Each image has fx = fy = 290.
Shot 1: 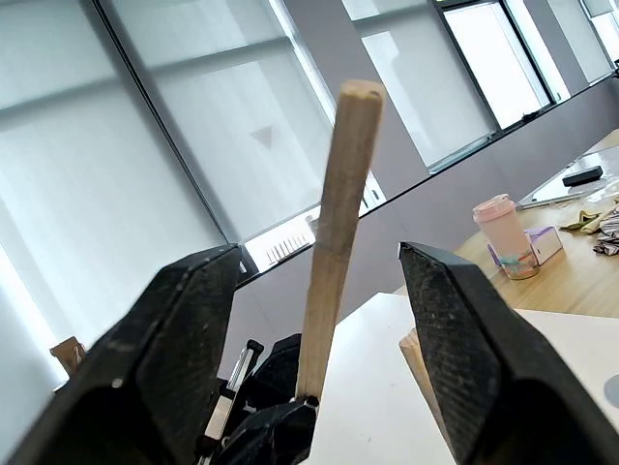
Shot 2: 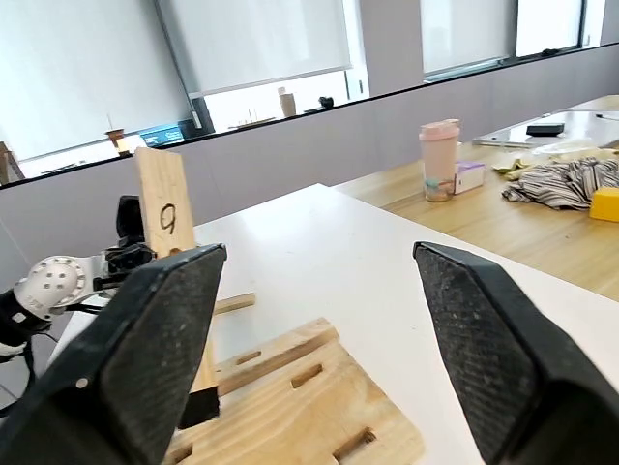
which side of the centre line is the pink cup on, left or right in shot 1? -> right
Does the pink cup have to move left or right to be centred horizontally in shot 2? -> left
